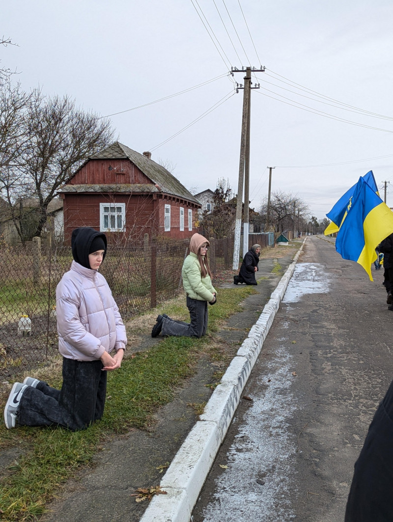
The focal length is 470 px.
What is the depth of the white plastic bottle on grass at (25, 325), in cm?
684.8
